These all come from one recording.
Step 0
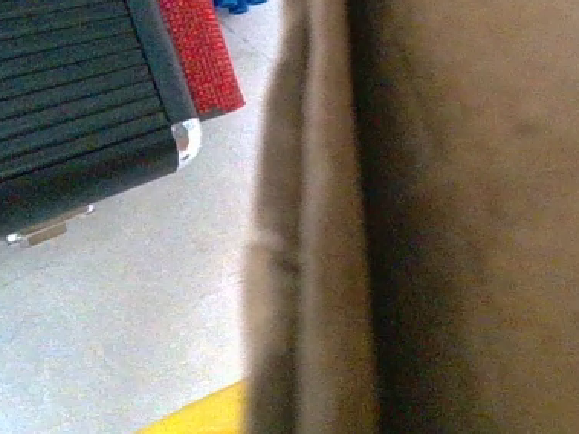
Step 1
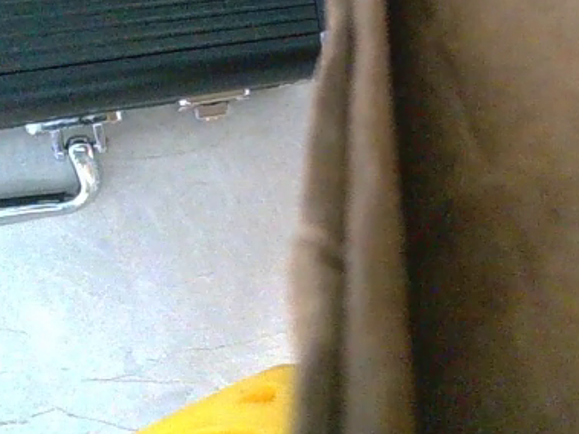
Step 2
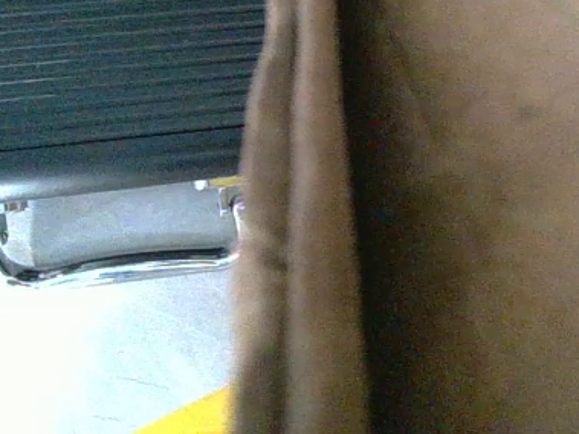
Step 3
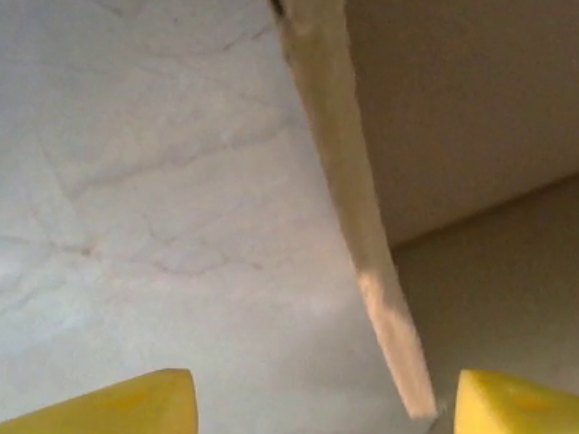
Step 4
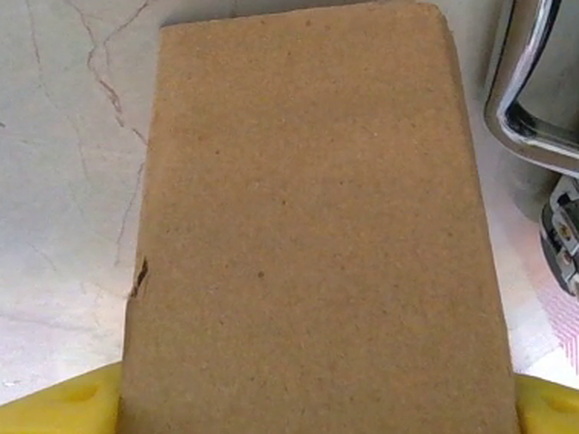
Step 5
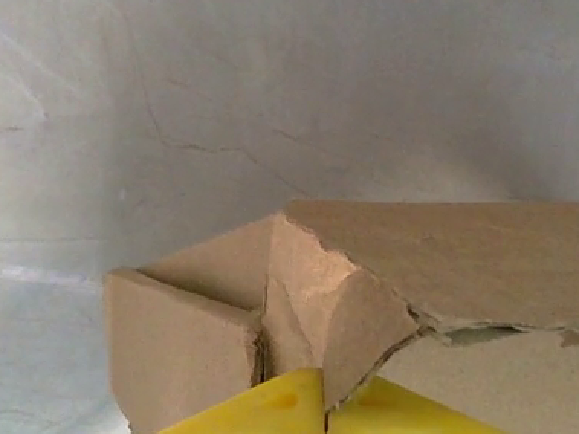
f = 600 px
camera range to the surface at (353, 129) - 28.6 cm
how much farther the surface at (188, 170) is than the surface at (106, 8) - 3.7 cm
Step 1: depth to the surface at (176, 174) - 26.7 cm
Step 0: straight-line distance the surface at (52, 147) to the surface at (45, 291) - 8.2 cm
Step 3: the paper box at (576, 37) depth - 17.8 cm
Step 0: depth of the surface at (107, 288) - 24.1 cm
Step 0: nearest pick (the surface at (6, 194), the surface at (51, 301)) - the surface at (6, 194)
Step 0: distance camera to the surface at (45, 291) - 22.9 cm
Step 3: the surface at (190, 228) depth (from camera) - 18.1 cm
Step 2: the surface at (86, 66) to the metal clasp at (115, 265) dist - 8.8 cm
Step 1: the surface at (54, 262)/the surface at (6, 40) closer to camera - the surface at (6, 40)
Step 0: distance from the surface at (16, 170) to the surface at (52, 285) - 7.9 cm
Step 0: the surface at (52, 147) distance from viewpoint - 16.6 cm
